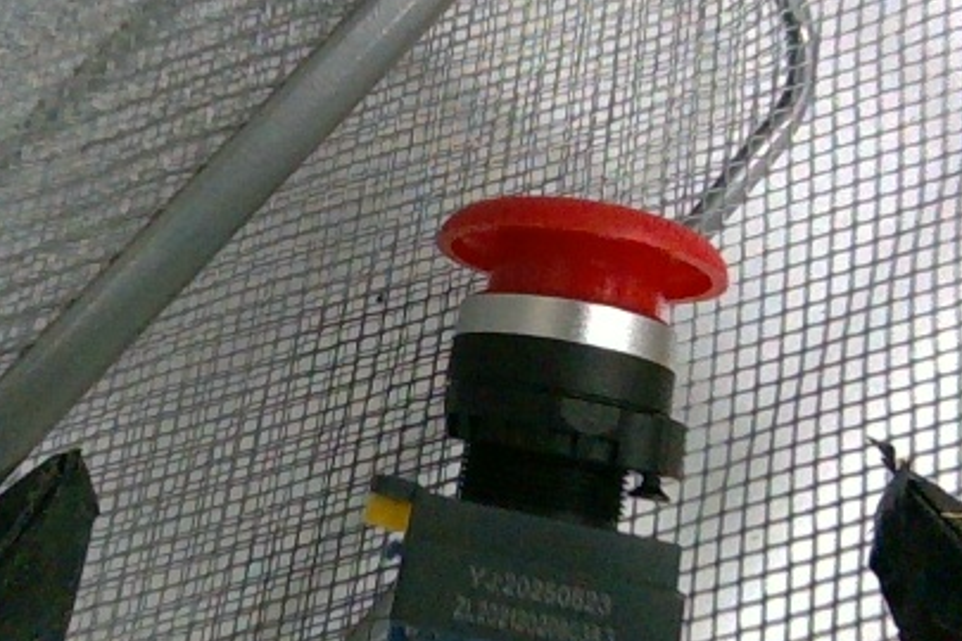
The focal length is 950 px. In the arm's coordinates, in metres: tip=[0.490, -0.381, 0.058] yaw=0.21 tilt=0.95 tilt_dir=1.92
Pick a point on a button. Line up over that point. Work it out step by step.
Button: at (583, 252)
Where the gripper would land: (471, 474)
Offset right in the image ≈ 0.014 m
Offset up in the image ≈ 0.024 m
Image right, in the arm's axes = (cos(yaw), sin(yaw)) = (cos(0.21), sin(0.21)) = (0.978, 0.208)
Image up, in the arm's axes = (-sin(yaw), cos(yaw)) = (-0.208, 0.978)
Move = offset right × image right + offset up × image up = 0.014 × (0.978, 0.208) + 0.024 × (-0.208, 0.978) = (0.009, 0.026) m
New position = tip + move = (0.490, -0.381) + (0.009, 0.026) = (0.499, -0.355) m
Length of the move = √(0.009² + 0.026²) = 0.028 m
Lined up to begin with (within 0.02 m)? 0.028 ≥ 0.02, so no
